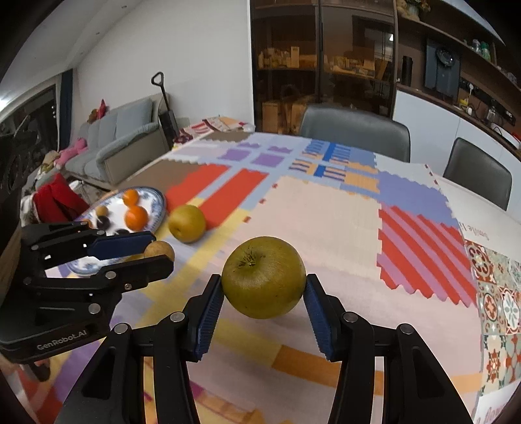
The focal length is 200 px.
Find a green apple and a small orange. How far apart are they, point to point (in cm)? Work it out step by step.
Green apple: at (263, 279), depth ≈ 9.2 cm
Small orange: at (136, 217), depth ≈ 25.3 cm
Gap in the image plane ≈ 19.0 cm
Depth gap = 25.3 - 9.2 = 16.1 cm
Total distance = √(gap in the image plane² + depth gap²) = √(19.0² + 16.1²) = 24.9 cm
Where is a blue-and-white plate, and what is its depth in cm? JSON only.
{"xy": [150, 199], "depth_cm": 32.2}
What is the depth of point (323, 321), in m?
0.075
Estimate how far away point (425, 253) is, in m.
0.224
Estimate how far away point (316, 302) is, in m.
0.089
